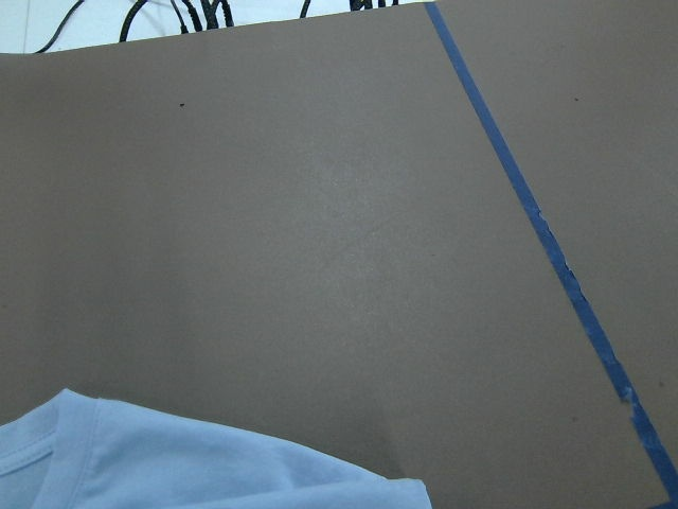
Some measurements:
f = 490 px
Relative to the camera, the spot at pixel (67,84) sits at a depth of 37cm.
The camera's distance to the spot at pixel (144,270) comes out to 29cm.
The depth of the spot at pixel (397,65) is 39cm.
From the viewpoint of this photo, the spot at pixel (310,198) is 32cm away.
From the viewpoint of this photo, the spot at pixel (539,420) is 26cm away.
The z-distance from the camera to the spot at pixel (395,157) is 34cm.
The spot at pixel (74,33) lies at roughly 55cm from the camera.
